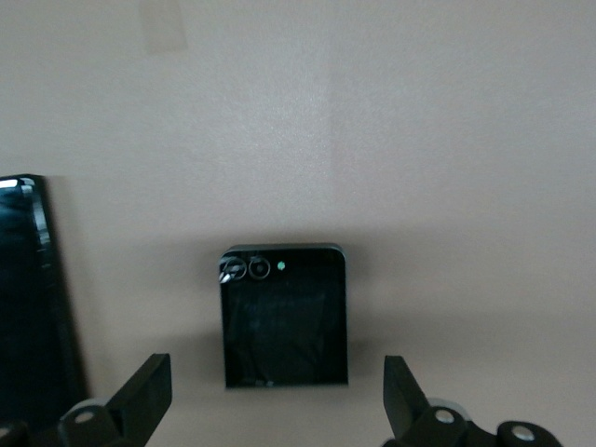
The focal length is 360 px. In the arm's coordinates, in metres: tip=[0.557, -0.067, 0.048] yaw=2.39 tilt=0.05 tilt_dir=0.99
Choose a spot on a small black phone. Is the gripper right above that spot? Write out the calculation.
Small black phone: at (284, 318)
Spot straight below the gripper: (281, 334)
Offset right in the picture ≈ 0.002 m
Offset up in the picture ≈ 0.010 m
Picture right, in the arm's axes = (cos(yaw), sin(yaw)) = (cos(2.39), sin(2.39)) = (-0.731, 0.683)
Picture up, in the arm's axes = (-sin(yaw), cos(yaw)) = (-0.683, -0.731)
Move = offset right × picture right + offset up × picture up = 0.002 × (-0.731, 0.683) + 0.010 × (-0.683, -0.731) = (-0.008, -0.006) m
New position = tip + move = (0.557, -0.067) + (-0.008, -0.006) = (0.549, -0.073) m
Distance to move = √((-0.008)² + (-0.006)²) = 0.010 m
Lined up (within 0.02 m)? 0.010 < 0.02, so yes
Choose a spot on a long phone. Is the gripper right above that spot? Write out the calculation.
Long phone: at (28, 298)
Spot straight below the gripper: (281, 334)
Offset right in the picture ≈ -0.144 m
Offset up in the picture ≈ 0.020 m
Picture right, in the arm's axes = (cos(yaw), sin(yaw)) = (cos(2.39), sin(2.39)) = (-0.731, 0.683)
Picture up, in the arm's axes = (-sin(yaw), cos(yaw)) = (-0.683, -0.731)
Move = offset right × picture right + offset up × picture up = -0.144 × (-0.731, 0.683) + 0.020 × (-0.683, -0.731) = (0.092, -0.113) m
New position = tip + move = (0.557, -0.067) + (0.092, -0.113) = (0.649, -0.180) m
Distance to move = √(0.092² + (-0.113)²) = 0.146 m
Lined up (within 0.02 m)? 0.146 ≥ 0.02, so no
